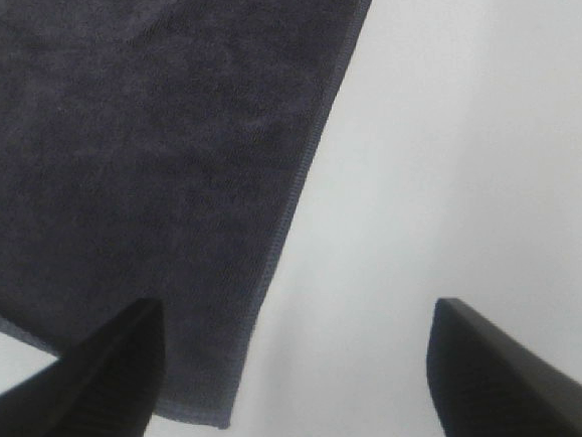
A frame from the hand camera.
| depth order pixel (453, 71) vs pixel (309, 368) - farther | pixel (453, 71) |
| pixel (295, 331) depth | 227 mm |
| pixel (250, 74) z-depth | 268 mm |
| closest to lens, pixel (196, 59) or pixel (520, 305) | pixel (520, 305) |
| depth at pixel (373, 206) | 247 mm |
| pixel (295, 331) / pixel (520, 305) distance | 105 mm |
